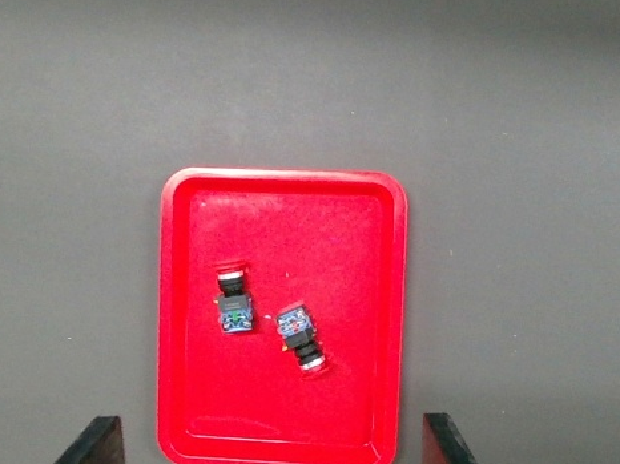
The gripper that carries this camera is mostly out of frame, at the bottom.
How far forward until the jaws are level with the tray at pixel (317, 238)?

42.1cm

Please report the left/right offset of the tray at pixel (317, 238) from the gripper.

right by 2.1cm

